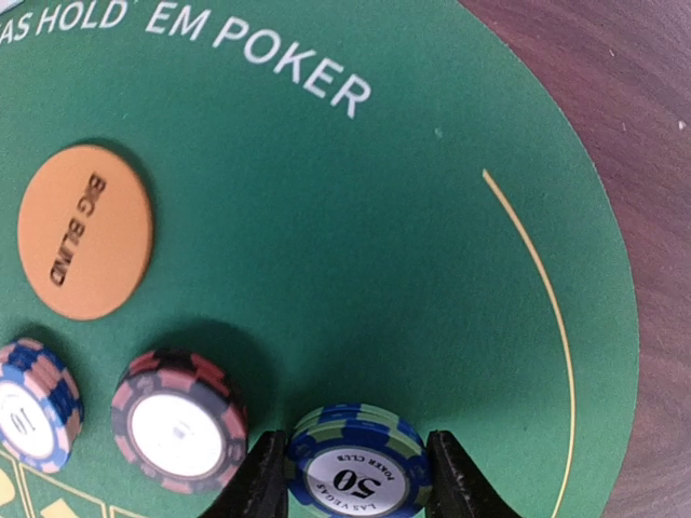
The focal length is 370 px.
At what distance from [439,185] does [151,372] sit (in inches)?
3.56

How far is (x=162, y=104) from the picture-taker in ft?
0.280

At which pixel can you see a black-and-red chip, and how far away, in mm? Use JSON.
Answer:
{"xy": [178, 423], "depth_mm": 81}

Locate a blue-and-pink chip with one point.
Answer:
(31,406)

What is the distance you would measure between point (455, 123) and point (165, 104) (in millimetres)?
81

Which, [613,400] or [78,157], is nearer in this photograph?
[78,157]

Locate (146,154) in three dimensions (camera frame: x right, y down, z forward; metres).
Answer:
(-0.056, -0.027, 0.086)

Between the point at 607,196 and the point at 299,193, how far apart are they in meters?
0.103

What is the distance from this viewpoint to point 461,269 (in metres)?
0.100

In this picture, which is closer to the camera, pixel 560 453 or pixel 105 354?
pixel 105 354

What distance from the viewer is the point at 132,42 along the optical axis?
82 mm

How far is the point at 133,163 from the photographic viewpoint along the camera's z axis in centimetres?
8.6

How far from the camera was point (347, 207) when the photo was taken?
0.094 m

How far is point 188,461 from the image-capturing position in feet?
0.269

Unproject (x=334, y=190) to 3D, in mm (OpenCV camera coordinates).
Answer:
(-4, -17, 94)

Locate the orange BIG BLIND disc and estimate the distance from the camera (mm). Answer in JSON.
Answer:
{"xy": [86, 232], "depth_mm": 83}

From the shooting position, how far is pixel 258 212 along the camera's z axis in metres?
0.092

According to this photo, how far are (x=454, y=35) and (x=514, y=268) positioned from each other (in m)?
0.072

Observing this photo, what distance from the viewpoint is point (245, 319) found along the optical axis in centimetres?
9.4
